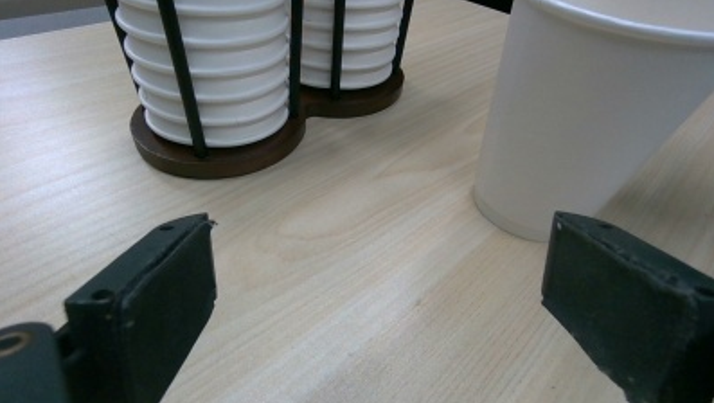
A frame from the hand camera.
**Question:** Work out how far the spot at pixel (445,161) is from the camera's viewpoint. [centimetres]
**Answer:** Around 24.4 centimetres

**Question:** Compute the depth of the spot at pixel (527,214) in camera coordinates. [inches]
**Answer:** Around 7.5 inches

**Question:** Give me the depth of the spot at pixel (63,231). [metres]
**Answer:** Around 0.177 metres

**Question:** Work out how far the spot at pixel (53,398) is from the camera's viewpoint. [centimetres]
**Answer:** Around 4.5 centimetres

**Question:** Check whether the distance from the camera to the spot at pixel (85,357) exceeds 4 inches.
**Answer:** No

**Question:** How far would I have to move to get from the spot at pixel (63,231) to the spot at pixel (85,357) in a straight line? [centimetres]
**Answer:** Around 15.2 centimetres

